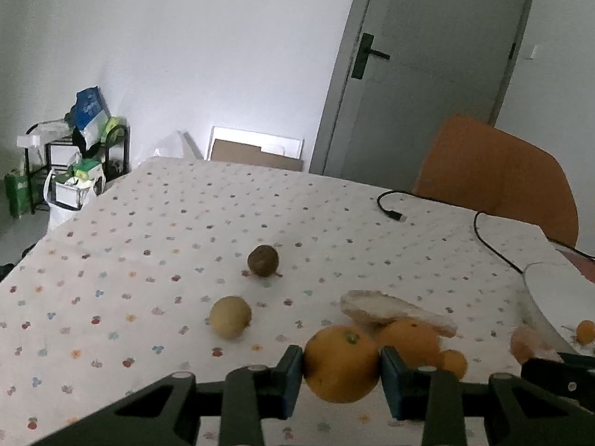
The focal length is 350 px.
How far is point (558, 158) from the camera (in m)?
1.128
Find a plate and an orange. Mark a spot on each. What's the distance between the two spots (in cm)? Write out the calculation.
Plate: at (562, 298), depth ~ 34.4 cm
Orange: at (341, 356), depth ~ 13.7 cm
Difference across the image ~ 25.3 cm
Depth difference = 34.4 - 13.7 = 20.7 cm
Straight-line distance = sqrt(difference across the image**2 + depth difference**2) = sqrt(25.3**2 + 20.7**2) = 32.7 cm
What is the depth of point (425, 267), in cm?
34.7
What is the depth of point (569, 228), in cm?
72.5
